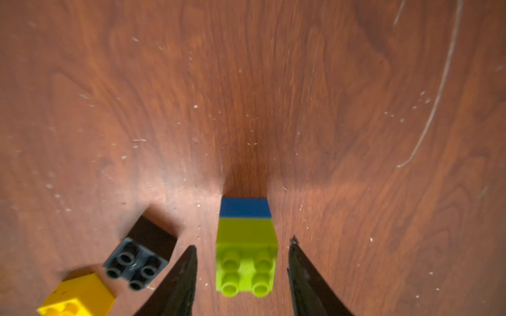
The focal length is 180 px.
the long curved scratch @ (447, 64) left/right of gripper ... right
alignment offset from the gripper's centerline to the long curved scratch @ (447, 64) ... right by 10.9 centimetres / up by 8.7 centimetres
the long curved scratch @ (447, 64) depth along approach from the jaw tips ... 4.6 centimetres
